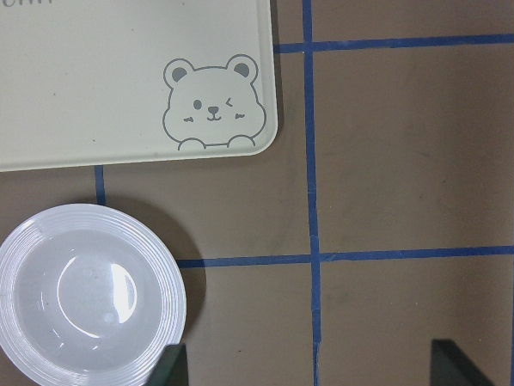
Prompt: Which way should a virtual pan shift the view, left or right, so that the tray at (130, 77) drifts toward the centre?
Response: Left.

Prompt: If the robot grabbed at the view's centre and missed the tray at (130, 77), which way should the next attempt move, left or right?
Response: Left.

